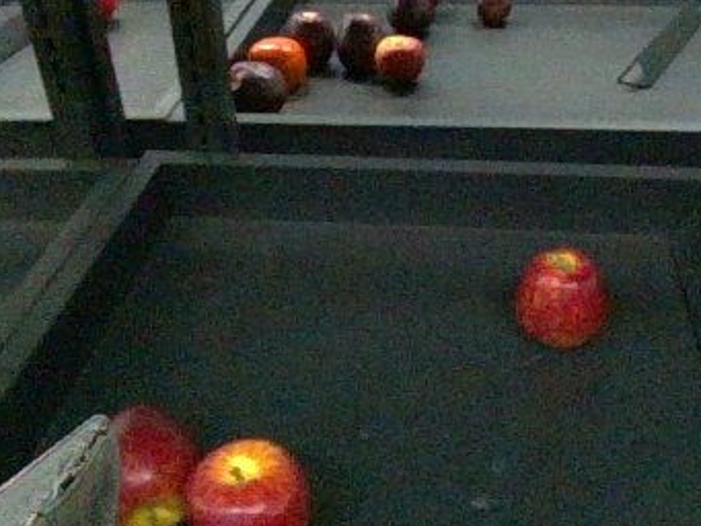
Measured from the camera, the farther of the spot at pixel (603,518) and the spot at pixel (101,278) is the spot at pixel (101,278).
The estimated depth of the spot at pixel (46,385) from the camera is 0.67 metres.
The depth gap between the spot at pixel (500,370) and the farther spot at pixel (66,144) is 0.23 metres.
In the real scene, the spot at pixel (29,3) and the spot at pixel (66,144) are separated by 0.16 metres, point to point.
